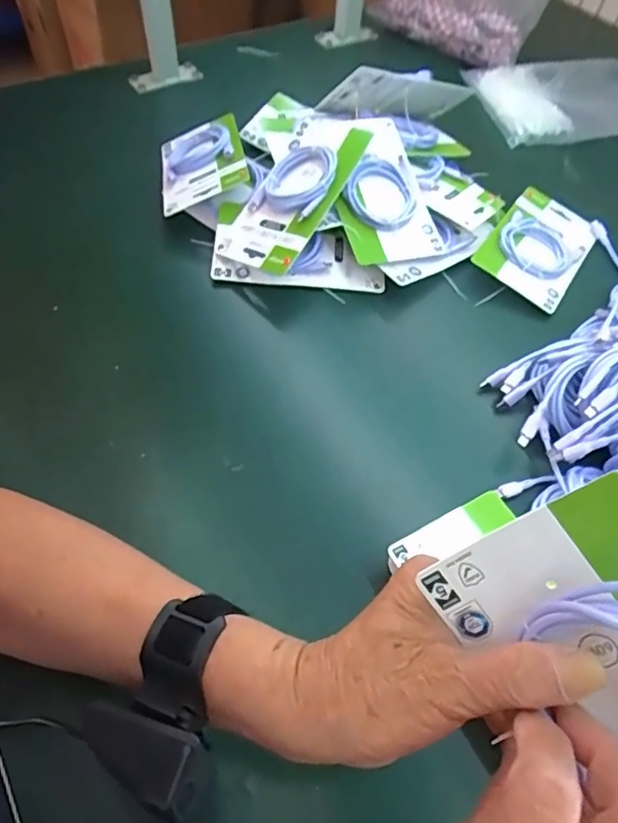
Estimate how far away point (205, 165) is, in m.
0.631
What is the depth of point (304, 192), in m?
0.559
